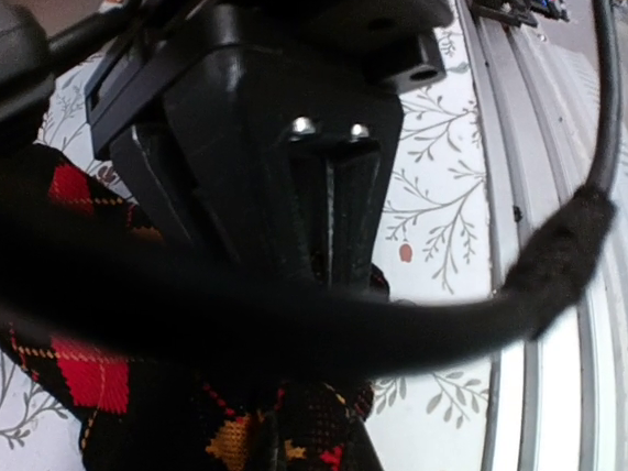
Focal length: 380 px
<question>Pixel (458, 10) to pixel (221, 227), how far? [mm]</question>
<answer>333</answer>
<question>Pixel (449, 245) to pixel (440, 203), how far? [mm]</question>
<answer>22</answer>
<question>Pixel (459, 380) to pixel (246, 128), how far? [mm]</question>
<answer>109</answer>
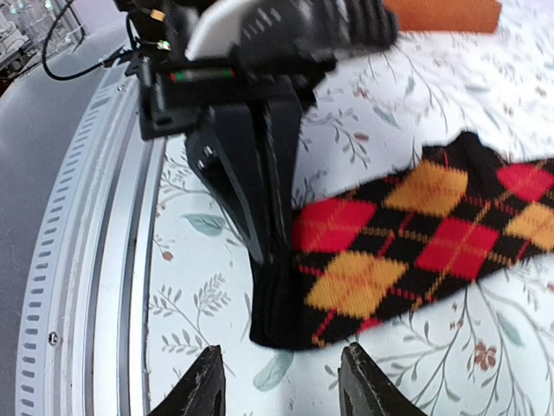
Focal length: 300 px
<question>Pixel (349, 47) to pixel (455, 342), how far? [mm]</question>
<answer>146</answer>
<question>Pixel (261, 334) to pixel (308, 20), how far? [mm]</question>
<answer>129</answer>
<question>Pixel (323, 146) to pixel (103, 136), how far? [mm]</question>
<answer>217</answer>
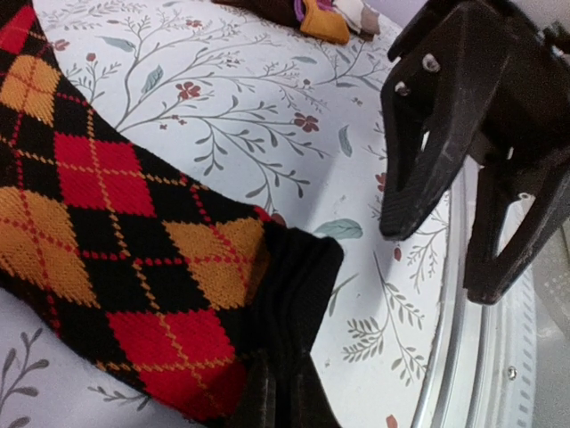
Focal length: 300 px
<question>Pixel (248, 284) to pixel (107, 101), how far? [mm]</question>
<answer>115</answer>
<question>Pixel (225, 36) to pixel (357, 390), how far? [mm]</question>
<answer>239</answer>
<question>Pixel (358, 154) to pixel (451, 373), how far? [mm]</question>
<answer>141</answer>
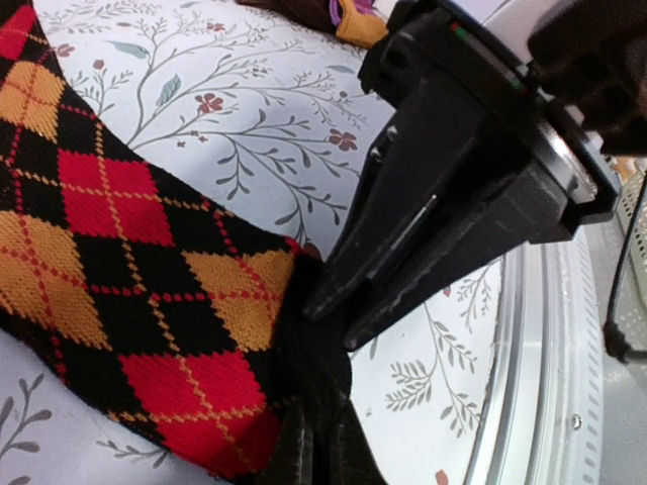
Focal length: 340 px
<question>Pixel (240, 106) to pixel (59, 192), how far? [mm]</question>
<answer>100</answer>
<question>Pixel (411, 178) to pixel (222, 142), how far? [mm]</question>
<answer>93</answer>
<question>Pixel (243, 391) to pixel (607, 205), how far? [mm]</question>
<answer>130</answer>
